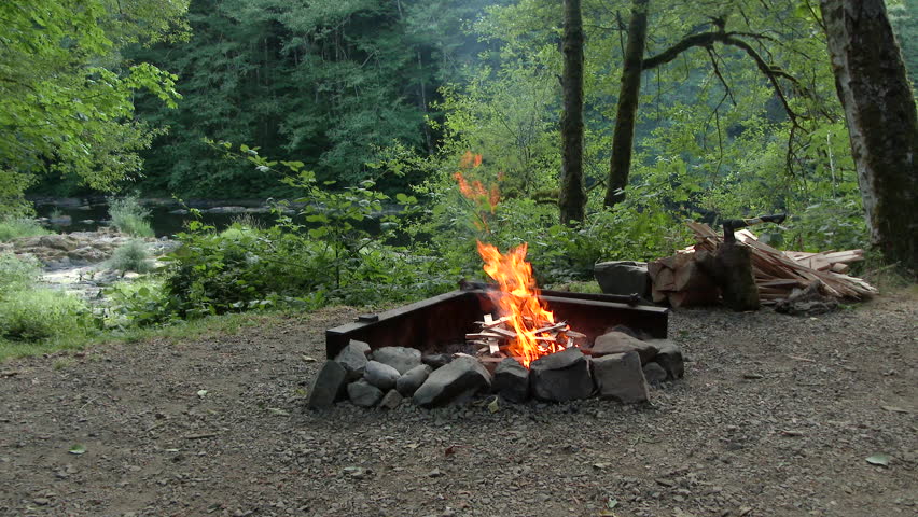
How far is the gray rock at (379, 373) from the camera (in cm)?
305.1
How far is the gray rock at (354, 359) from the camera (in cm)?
312.9
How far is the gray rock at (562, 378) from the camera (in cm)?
287.5
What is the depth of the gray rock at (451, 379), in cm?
291.2
